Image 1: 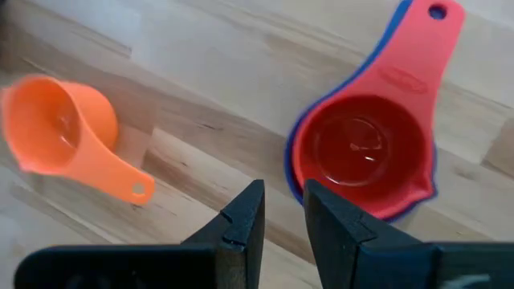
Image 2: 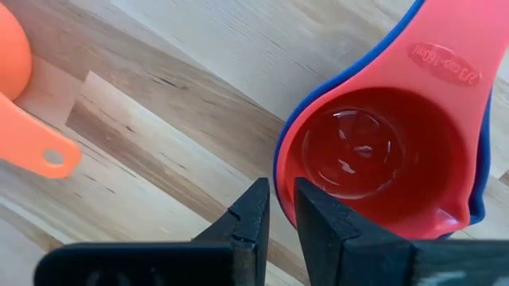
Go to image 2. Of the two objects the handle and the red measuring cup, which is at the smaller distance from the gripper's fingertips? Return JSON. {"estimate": "red measuring cup"}
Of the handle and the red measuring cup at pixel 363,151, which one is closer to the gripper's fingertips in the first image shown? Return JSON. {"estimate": "red measuring cup"}
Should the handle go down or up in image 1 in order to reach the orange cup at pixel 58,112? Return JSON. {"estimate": "up"}
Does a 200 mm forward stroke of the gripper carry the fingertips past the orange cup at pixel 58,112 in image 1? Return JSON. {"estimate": true}
